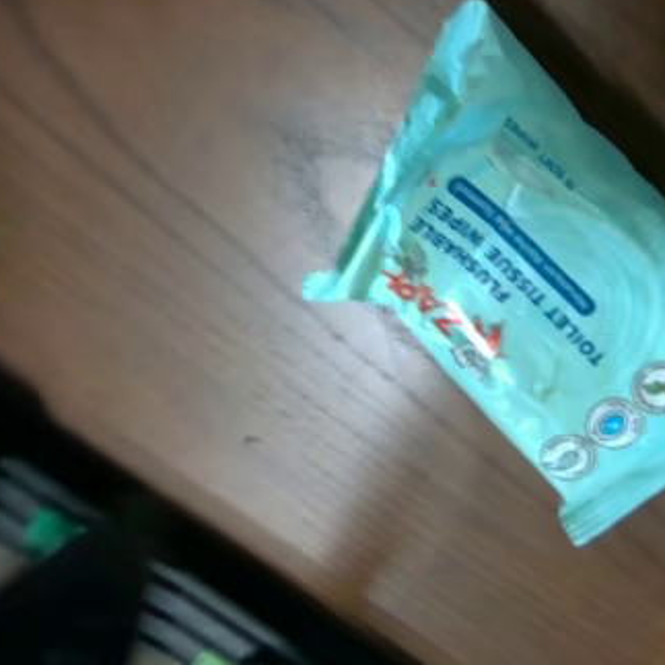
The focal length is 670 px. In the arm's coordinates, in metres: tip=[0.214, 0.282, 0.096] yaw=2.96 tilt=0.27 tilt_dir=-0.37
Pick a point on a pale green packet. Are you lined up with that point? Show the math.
Pale green packet: at (614, 346)
Going straight down, the gripper lands at: (515, 318)
Offset right in the image ≈ 0.024 m
Offset up in the image ≈ -0.006 m
Image right, in the arm's axes = (cos(yaw), sin(yaw)) = (cos(2.96), sin(2.96)) = (-0.984, 0.181)
Image up, in the arm's axes = (-sin(yaw), cos(yaw)) = (-0.181, -0.984)
Move = offset right × image right + offset up × image up = 0.024 × (-0.984, 0.181) + (-0.006) × (-0.181, -0.984) = (-0.023, 0.010) m
Target = tip + move = (0.214, 0.282) + (-0.023, 0.010) = (0.191, 0.292) m
Length of the move = √((-0.023)² + 0.010²) = 0.025 m
Lined up (within 0.02 m)? 0.025 ≥ 0.02, so no
